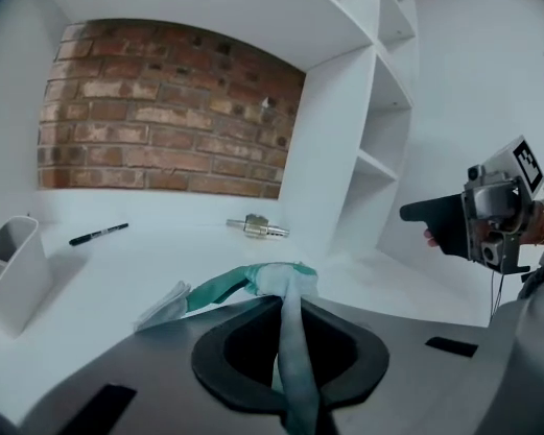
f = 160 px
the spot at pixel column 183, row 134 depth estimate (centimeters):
38.1
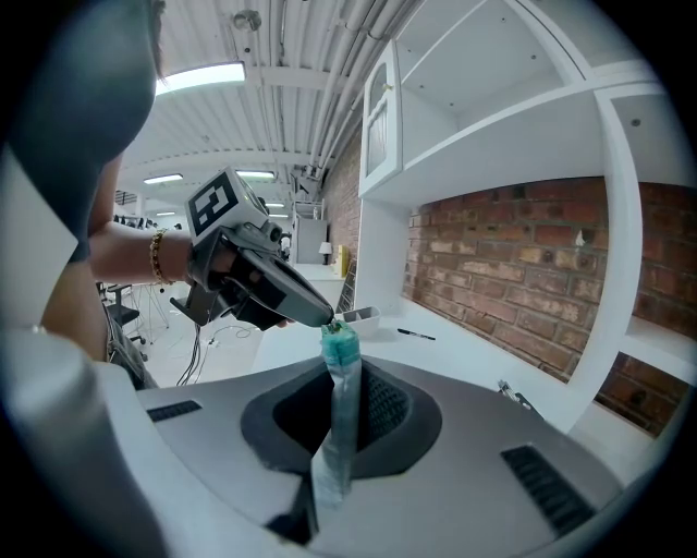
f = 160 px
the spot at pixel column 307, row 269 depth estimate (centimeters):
212.9
